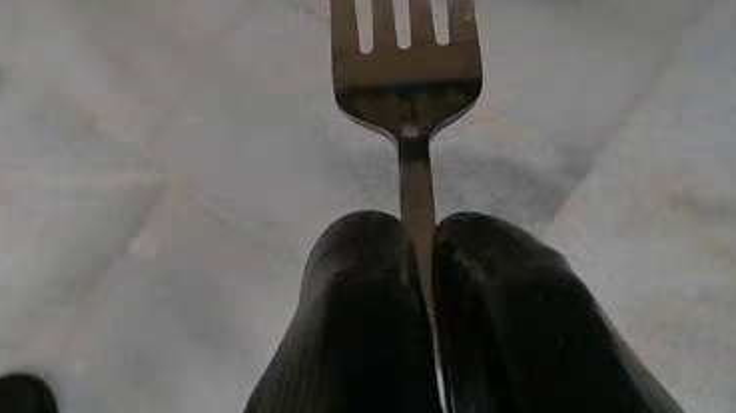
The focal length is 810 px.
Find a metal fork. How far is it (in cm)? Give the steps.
Position in the image: (403, 90)
Edges: (336, 89), (481, 81)
Size in pixels = sqrt((481 - 336)**2 + (89 - 81)**2) = 145 px
True size ~ 2.2 cm
Distance from the camera = focal length * true size / size in pixels = 810 * 2.2 / 145 = 12.3 cm
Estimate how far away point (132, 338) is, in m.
0.648
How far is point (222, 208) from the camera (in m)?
0.666
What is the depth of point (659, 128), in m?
0.668
